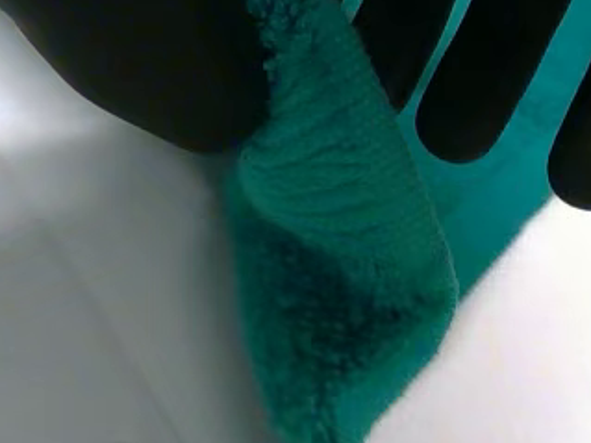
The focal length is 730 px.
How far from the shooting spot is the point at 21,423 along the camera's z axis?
0.128 metres

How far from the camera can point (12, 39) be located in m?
0.160

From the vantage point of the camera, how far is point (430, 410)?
6.90 inches

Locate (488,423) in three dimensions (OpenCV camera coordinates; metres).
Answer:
(0.049, 0.051, 0.183)

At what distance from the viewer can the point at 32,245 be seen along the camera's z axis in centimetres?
14.1

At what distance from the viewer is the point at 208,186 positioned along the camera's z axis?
163 mm

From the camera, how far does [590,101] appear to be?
0.115m

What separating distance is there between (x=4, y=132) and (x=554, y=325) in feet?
0.523

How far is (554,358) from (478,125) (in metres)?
0.105

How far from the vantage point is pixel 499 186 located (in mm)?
235

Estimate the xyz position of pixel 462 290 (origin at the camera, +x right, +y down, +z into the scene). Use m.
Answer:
(0.047, 0.019, 0.203)

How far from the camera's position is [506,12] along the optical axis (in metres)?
0.124

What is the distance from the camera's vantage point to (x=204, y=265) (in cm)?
15.5

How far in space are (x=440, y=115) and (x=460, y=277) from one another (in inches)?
3.30

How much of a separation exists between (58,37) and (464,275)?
0.156m

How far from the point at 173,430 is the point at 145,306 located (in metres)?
0.024

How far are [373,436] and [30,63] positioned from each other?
110mm

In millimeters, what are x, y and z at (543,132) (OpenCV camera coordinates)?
(91, -33, 260)

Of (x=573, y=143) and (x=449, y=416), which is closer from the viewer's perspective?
(x=573, y=143)
